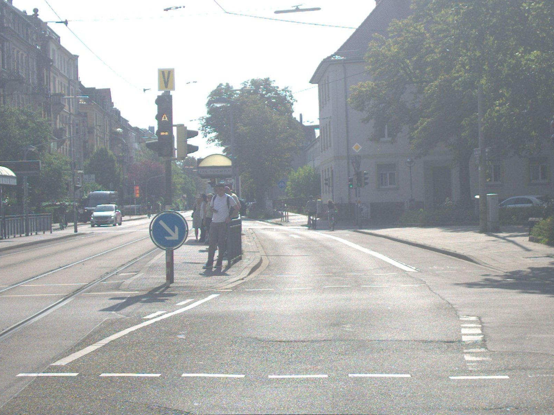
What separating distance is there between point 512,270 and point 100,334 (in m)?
13.6

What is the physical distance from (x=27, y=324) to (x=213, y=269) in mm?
9844

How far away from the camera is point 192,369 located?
10538 mm

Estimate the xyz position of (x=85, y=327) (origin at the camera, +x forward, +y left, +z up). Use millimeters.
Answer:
(14038, 2271, -1414)

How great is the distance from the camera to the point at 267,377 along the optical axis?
1002 centimetres

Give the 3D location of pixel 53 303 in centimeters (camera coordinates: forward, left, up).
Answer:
(1752, 330, -140)

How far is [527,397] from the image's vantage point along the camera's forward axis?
8873 millimetres

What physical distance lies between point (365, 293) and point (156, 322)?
196 inches

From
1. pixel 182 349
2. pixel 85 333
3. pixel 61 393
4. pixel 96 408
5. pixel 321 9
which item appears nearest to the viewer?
pixel 96 408

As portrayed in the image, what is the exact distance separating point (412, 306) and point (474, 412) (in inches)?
311

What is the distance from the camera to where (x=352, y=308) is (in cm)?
1608

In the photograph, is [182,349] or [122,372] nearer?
[122,372]

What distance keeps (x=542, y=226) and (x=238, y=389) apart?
29.4 meters

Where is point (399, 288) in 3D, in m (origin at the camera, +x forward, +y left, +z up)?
(20.21, -2.08, -1.37)

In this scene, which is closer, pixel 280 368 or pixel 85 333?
pixel 280 368

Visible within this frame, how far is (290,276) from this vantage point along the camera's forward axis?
23440 millimetres

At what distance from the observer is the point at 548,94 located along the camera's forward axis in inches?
1120

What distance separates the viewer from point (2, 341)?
12903 mm

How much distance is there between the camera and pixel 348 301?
681 inches

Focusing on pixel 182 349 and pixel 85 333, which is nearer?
pixel 182 349

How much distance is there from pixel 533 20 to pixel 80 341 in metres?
18.8

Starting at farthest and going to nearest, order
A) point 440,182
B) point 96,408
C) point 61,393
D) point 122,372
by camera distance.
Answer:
1. point 440,182
2. point 122,372
3. point 61,393
4. point 96,408

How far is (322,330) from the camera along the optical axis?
1335 centimetres
